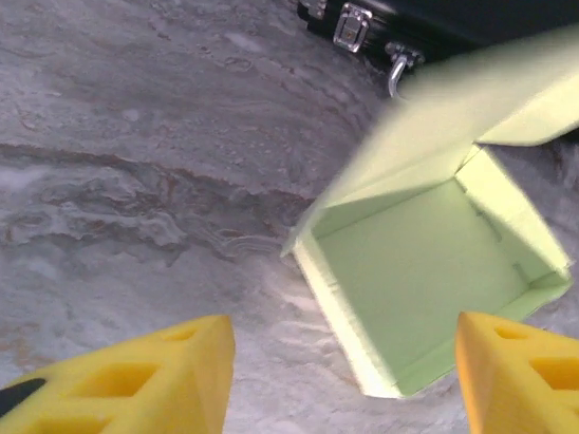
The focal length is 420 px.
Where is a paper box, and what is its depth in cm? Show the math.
Pixel: (424, 233)
Endpoints: (407, 83), (554, 298)
Span in pixels = sqrt((554 - 407)**2 + (298 - 83)**2) = 260 px
Real span ~ 20.0 cm
Distance = focal length * real span / span in pixels = 420 * 20.0 / 260 = 32.3 cm
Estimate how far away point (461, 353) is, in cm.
9.0
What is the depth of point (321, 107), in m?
0.34
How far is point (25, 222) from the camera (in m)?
0.24
